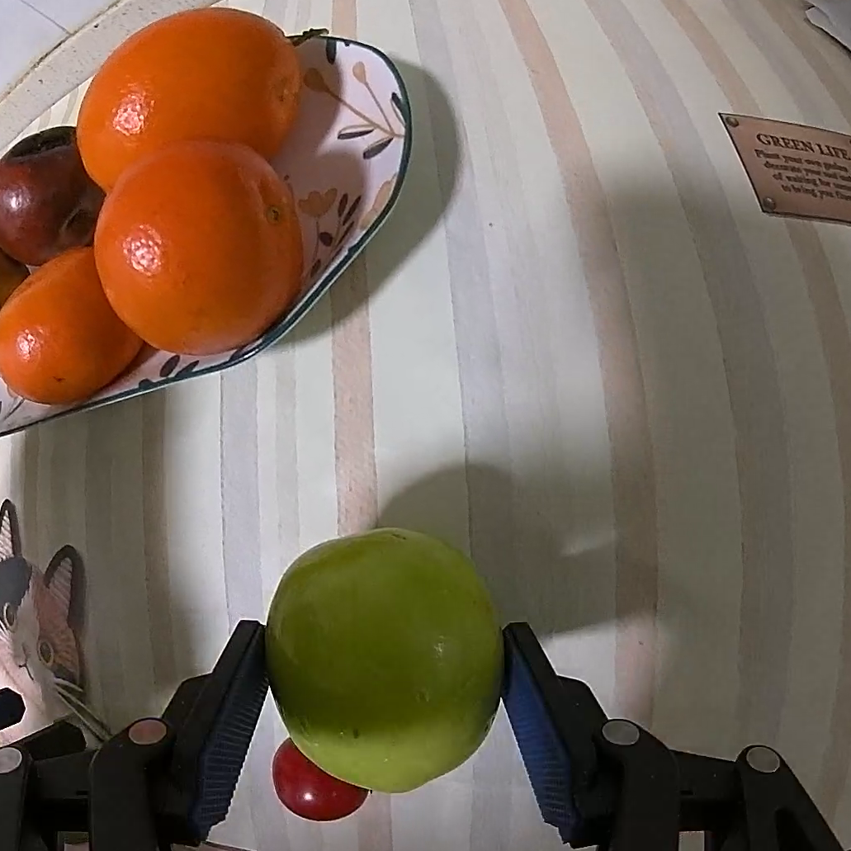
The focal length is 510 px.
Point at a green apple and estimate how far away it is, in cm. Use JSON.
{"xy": [383, 632], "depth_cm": 9.1}
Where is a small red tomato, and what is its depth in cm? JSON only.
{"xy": [309, 792], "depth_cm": 13.1}
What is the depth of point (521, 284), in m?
0.142
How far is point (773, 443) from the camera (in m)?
0.116
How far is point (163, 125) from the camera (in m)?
0.112
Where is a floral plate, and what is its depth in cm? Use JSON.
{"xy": [342, 159], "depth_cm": 15.1}
